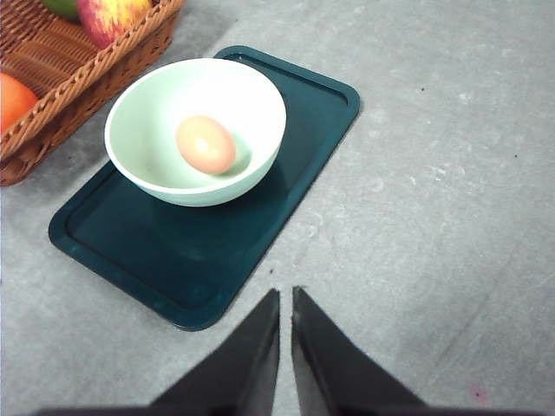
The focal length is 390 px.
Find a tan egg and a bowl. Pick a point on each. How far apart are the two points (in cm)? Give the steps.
Tan egg: at (205, 144), depth ≈ 30.7 cm
Bowl: at (143, 130), depth ≈ 31.8 cm
Gap across the image ≈ 5.4 cm
Depth gap = 31.8 - 30.7 = 1.1 cm
Straight-line distance = √(gap across the image² + depth gap²) = √(5.4² + 1.1²) = 5.5 cm
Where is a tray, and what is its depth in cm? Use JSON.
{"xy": [217, 251], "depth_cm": 30.3}
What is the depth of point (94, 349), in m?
0.271
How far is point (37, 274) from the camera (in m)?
0.300
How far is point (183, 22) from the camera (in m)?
0.454
